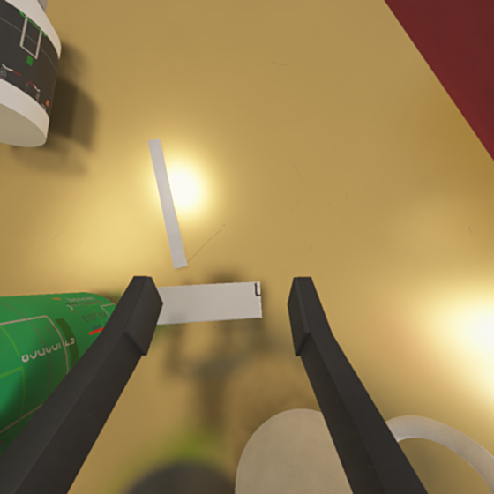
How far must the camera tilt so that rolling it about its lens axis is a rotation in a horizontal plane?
11 degrees
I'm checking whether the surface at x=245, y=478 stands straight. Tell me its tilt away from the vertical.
5 degrees
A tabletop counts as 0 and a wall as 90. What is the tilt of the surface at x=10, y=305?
90 degrees
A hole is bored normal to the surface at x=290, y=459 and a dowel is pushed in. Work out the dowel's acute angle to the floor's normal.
87 degrees
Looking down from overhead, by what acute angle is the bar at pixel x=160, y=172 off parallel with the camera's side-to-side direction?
76 degrees
